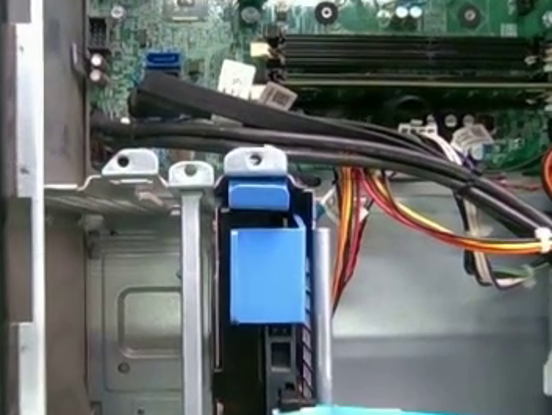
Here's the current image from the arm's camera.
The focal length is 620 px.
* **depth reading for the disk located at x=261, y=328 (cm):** 17.2
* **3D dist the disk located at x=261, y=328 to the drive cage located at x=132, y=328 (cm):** 16.1
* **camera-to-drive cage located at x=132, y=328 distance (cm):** 31.4
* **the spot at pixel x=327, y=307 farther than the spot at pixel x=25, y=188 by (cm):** 2.5
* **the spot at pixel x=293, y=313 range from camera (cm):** 16.9
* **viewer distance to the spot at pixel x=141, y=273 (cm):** 31.7
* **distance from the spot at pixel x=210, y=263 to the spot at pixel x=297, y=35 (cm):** 16.9
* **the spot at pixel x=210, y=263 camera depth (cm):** 17.7
